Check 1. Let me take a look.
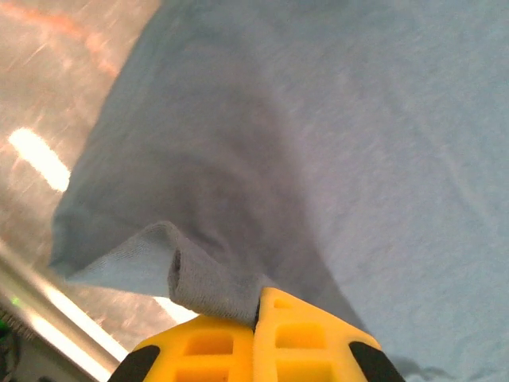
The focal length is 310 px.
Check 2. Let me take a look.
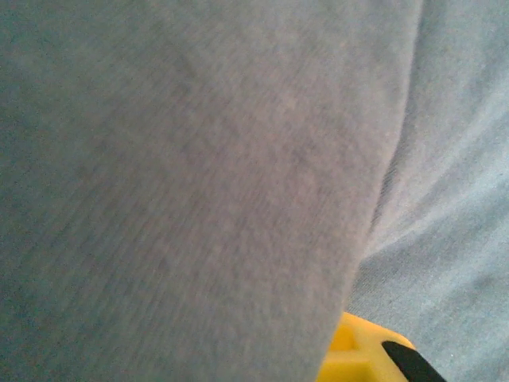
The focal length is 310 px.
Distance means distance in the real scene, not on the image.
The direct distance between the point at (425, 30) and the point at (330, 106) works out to 52 mm.
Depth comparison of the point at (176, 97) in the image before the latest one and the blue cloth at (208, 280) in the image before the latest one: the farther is the point at (176, 97) in the image before the latest one.
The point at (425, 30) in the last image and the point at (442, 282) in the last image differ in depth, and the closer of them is the point at (425, 30) in the last image.
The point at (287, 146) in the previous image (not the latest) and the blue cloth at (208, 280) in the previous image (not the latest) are 160 mm apart.
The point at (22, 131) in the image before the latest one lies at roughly 179 mm from the camera.
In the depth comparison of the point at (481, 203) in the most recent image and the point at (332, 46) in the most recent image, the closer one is the point at (332, 46) in the most recent image.
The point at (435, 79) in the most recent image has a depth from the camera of 119 mm.
